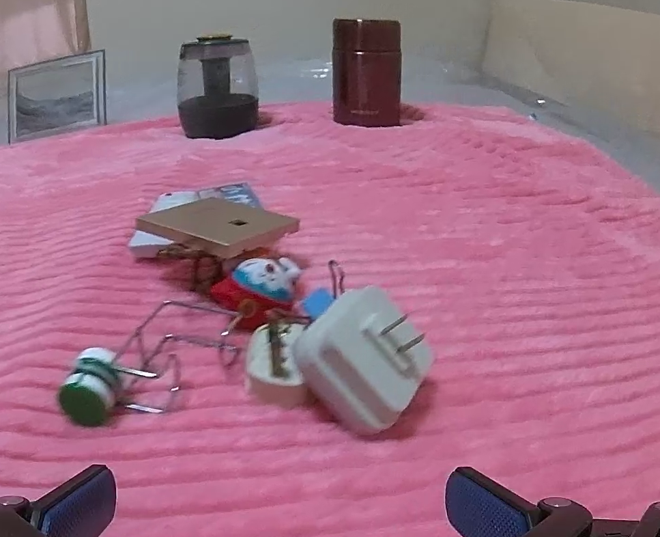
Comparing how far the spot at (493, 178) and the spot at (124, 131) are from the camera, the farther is the spot at (124, 131).
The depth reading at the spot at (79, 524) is 90 mm.
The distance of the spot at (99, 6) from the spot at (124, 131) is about 787 mm.
